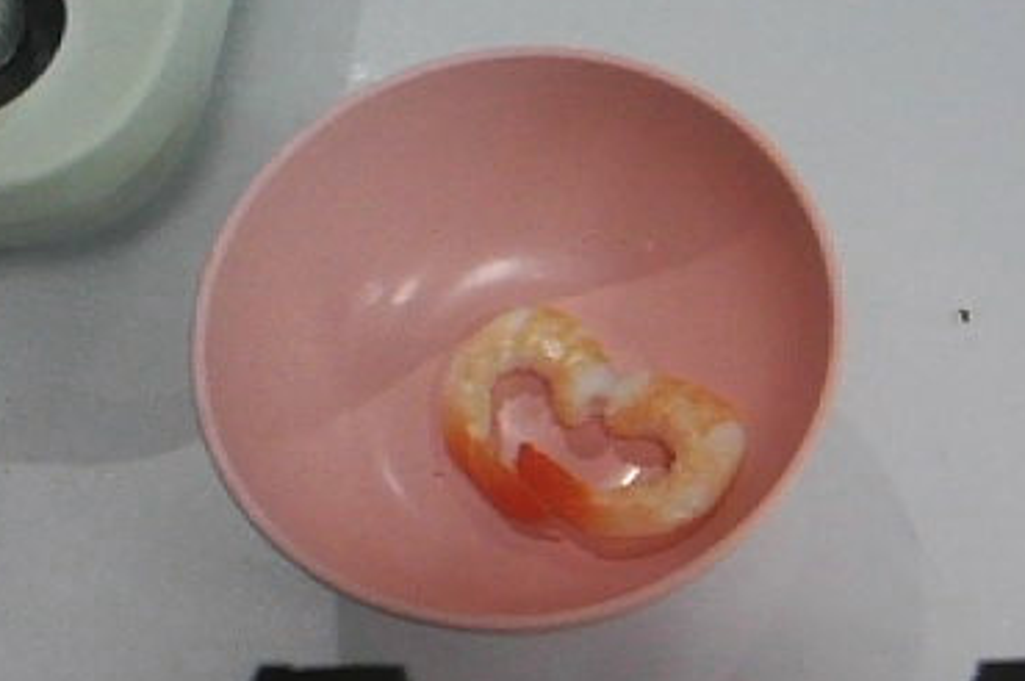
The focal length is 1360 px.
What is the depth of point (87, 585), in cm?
32.3
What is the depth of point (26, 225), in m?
0.313
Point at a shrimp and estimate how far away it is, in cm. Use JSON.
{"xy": [691, 422], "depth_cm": 31.5}
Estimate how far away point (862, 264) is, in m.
0.352
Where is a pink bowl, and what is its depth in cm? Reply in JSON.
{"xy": [488, 181], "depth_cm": 32.6}
